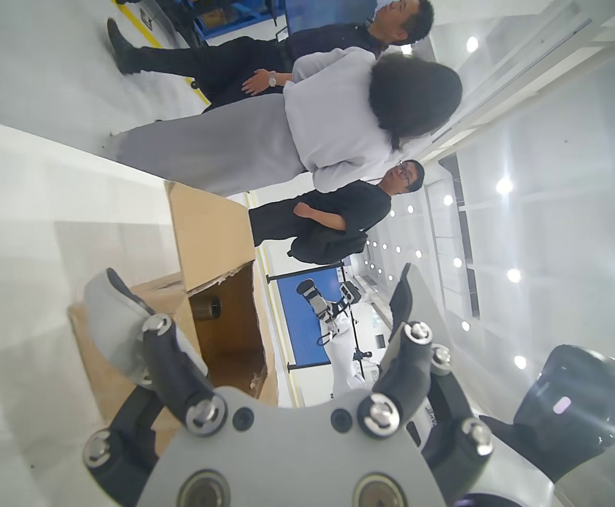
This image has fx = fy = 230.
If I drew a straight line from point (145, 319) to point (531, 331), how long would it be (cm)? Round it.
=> 560 centimeters.
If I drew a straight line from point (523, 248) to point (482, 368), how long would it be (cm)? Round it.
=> 261 centimeters.
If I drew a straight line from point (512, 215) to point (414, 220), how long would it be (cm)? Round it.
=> 255 centimeters.
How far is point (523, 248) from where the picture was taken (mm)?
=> 3777 millimeters.
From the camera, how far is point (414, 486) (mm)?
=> 44 millimeters.
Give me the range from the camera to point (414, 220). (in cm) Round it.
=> 642 centimeters.
